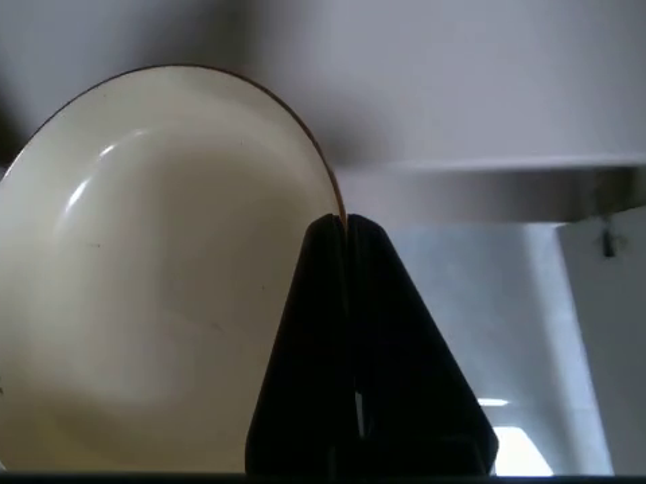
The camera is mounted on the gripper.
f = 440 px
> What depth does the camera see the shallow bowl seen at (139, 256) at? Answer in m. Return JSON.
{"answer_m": 0.181}
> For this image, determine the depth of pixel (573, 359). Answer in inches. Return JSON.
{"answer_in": 24.5}
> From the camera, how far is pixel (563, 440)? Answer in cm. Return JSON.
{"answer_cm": 61.3}
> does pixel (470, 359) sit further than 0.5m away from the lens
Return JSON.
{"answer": true}
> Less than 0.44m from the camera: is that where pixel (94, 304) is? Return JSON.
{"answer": true}
